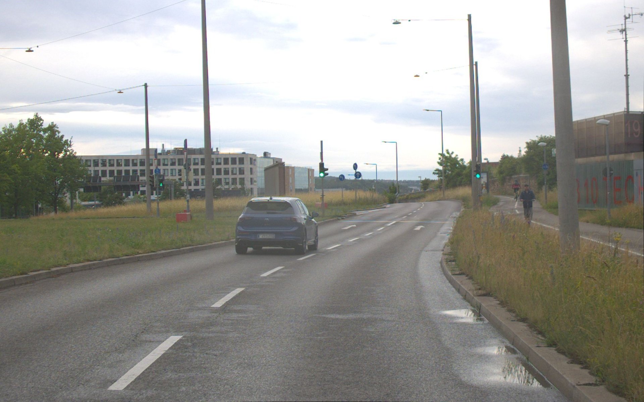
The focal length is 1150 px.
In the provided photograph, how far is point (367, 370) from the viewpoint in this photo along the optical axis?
30.6ft

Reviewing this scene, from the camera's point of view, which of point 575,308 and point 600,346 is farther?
point 575,308

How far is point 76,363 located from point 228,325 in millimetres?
2806

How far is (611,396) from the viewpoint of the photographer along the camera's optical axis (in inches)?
294

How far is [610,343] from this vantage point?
27.6 feet

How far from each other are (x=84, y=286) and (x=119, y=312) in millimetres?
3407

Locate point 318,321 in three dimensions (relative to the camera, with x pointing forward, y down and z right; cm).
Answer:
(1258, 136, -2)

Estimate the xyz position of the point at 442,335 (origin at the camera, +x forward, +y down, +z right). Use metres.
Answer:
(11.40, 1.37, 1.22)

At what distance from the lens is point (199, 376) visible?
9.00m

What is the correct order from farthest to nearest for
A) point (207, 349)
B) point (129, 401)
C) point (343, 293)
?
point (343, 293)
point (207, 349)
point (129, 401)

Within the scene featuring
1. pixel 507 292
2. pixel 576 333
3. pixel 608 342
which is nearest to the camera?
pixel 608 342

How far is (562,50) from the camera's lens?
22.7 metres

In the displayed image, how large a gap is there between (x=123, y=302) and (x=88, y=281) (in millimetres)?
3558

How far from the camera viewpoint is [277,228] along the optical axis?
27581mm

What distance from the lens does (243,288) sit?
1640cm

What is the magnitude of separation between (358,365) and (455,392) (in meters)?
1.28

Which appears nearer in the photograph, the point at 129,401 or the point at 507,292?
the point at 129,401

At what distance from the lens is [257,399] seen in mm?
8070

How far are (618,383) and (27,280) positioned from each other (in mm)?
12216

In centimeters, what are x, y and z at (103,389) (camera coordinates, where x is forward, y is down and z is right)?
(828, 138, -156)

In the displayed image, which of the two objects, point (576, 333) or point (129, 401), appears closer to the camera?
point (129, 401)

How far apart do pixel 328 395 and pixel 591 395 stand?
5.96ft

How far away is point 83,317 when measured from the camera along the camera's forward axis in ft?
41.8
